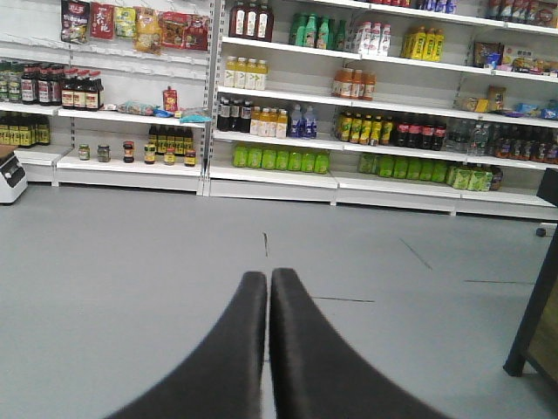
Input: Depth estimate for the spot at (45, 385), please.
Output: Close to 48.9 in.
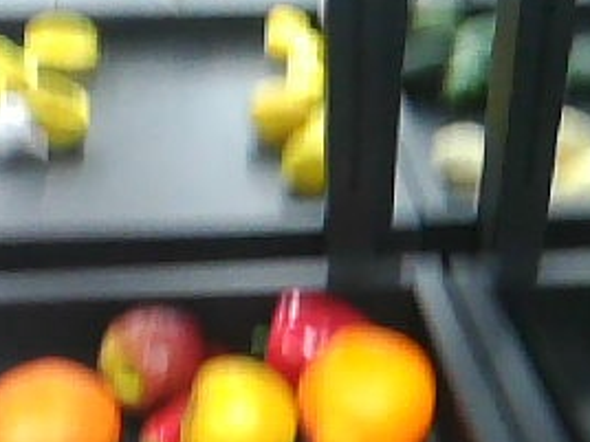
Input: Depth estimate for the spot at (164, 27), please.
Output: Close to 62.8 in.
